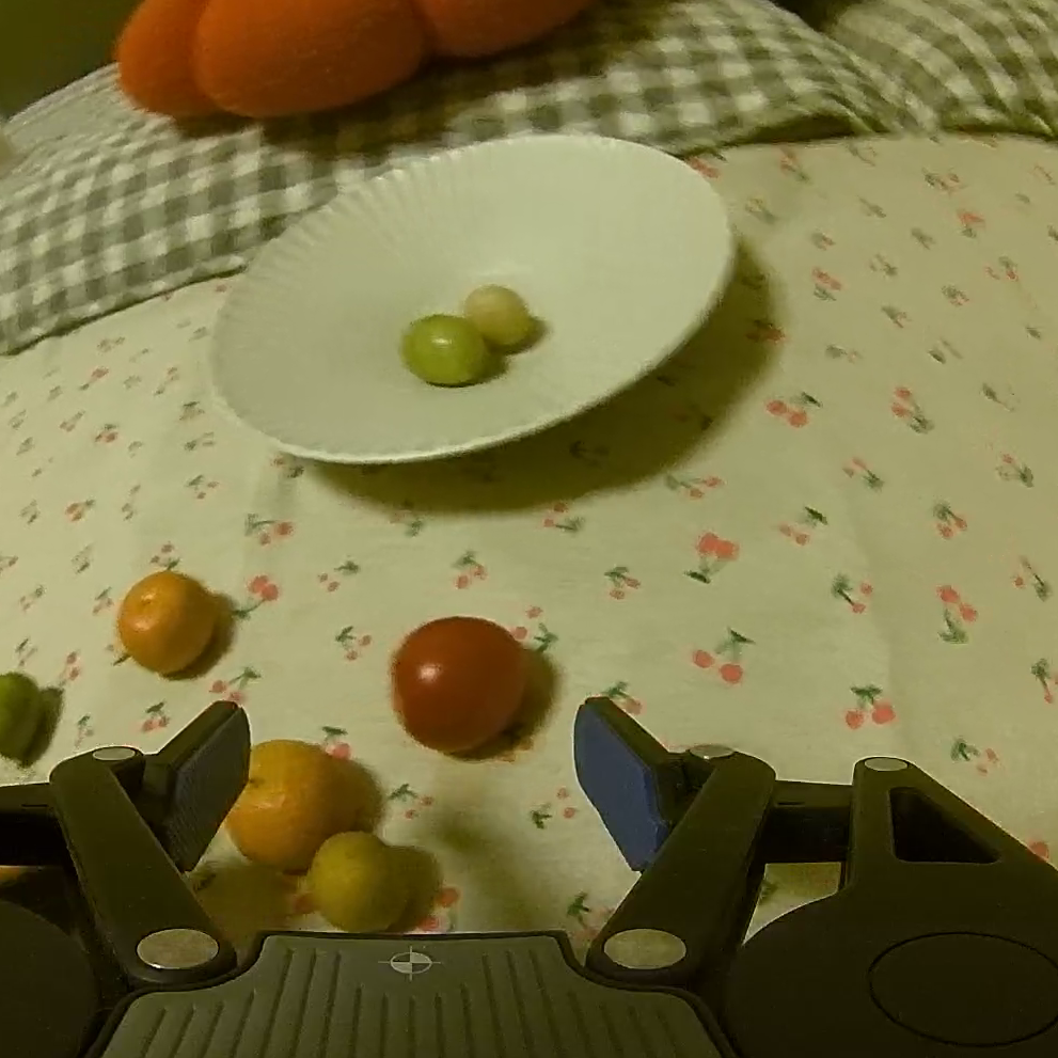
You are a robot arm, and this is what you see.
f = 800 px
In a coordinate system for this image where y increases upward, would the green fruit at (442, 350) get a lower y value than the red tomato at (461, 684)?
No.
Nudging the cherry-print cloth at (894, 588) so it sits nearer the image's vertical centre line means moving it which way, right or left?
Left.
